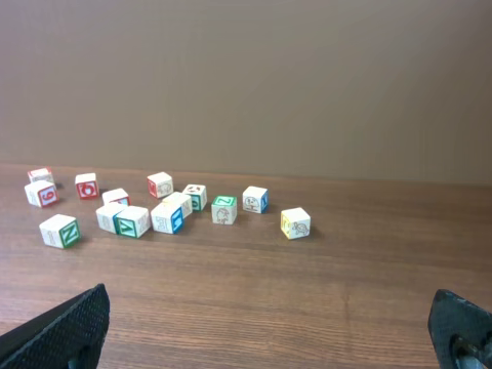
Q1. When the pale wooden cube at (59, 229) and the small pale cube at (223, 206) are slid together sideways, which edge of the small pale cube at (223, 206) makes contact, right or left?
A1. Left.

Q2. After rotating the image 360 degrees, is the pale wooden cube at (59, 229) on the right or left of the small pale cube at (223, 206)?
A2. Left.

